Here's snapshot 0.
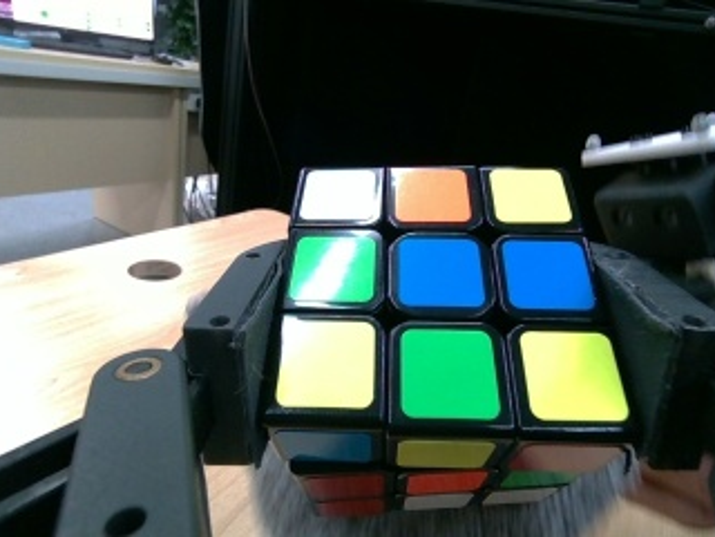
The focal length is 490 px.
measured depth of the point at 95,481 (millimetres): 51
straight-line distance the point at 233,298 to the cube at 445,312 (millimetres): 35
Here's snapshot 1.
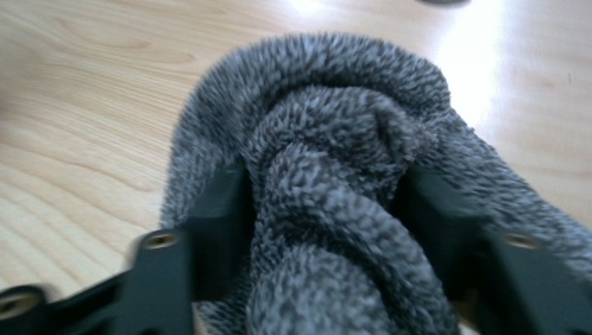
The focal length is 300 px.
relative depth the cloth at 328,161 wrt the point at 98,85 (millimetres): -112
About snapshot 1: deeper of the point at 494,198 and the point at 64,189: point at 64,189
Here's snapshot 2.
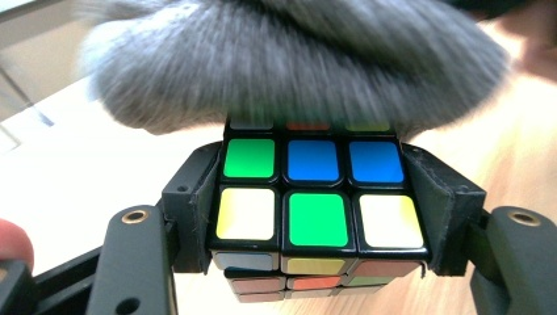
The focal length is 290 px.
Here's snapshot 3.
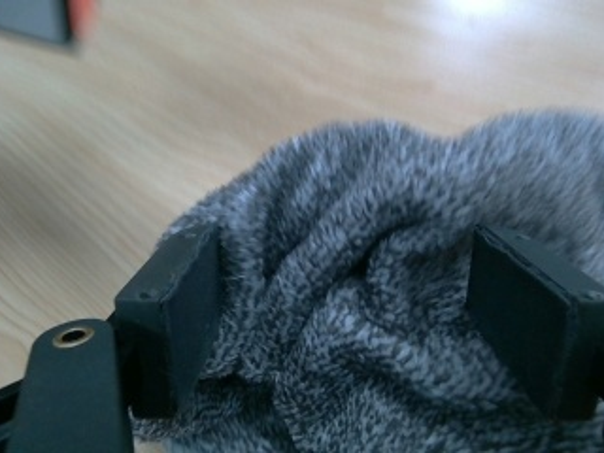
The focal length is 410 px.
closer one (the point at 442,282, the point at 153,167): point at 442,282
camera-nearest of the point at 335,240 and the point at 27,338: point at 335,240
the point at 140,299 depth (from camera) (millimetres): 67
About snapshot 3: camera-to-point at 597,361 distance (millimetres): 64
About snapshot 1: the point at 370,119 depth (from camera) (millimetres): 78
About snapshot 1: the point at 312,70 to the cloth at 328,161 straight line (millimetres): 29
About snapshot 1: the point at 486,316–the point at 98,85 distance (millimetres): 223
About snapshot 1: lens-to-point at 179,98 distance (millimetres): 179
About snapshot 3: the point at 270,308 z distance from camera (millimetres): 102
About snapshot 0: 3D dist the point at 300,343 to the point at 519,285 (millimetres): 39
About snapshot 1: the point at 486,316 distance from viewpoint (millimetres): 61
